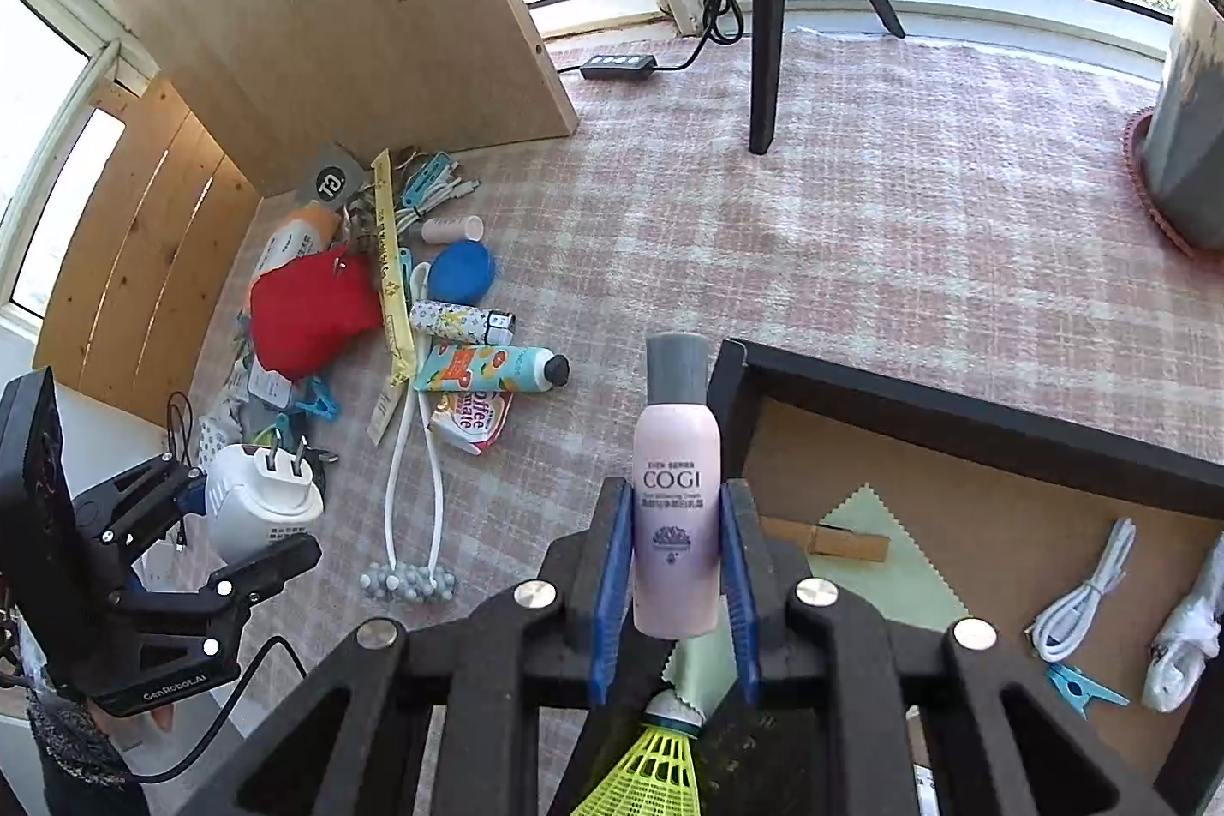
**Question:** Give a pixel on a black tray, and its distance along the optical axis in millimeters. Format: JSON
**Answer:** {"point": [1006, 424], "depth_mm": 178}

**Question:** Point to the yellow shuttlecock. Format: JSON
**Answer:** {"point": [652, 789]}

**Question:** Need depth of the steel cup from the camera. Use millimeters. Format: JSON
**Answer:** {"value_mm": null}

